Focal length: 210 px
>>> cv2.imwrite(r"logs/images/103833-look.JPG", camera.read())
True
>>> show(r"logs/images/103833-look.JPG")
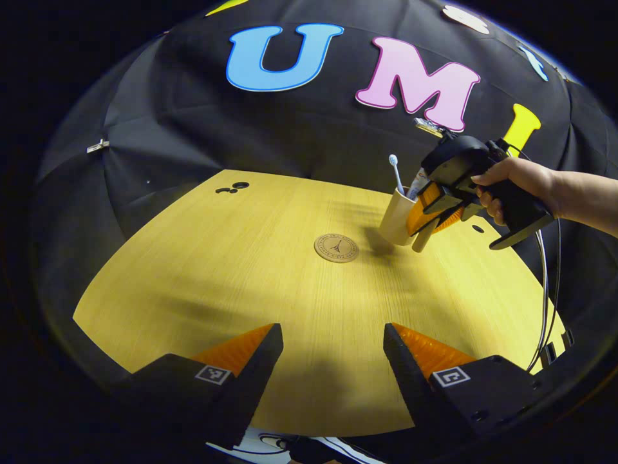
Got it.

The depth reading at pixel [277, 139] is 22.6 in.
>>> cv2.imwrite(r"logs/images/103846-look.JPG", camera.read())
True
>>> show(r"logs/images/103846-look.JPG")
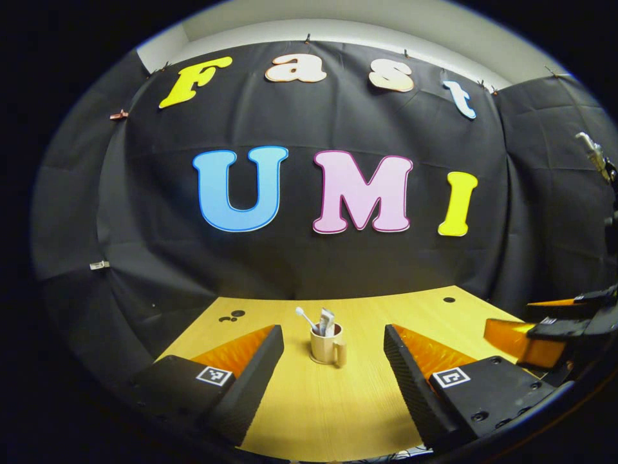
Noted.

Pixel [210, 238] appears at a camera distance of 25.9 in.
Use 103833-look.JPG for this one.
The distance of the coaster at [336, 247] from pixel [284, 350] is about 9.8 in.
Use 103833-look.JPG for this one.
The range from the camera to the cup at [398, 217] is 12.8 in.
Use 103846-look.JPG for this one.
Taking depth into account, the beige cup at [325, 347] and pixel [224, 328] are 13.5 in apart.
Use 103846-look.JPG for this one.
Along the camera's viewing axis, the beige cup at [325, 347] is 15.8 in out.
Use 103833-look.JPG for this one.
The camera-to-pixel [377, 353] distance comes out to 8.6 in.
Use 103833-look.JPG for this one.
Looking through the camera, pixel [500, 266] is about 15.0 in away.
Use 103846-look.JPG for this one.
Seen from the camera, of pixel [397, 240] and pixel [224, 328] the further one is pixel [397, 240].
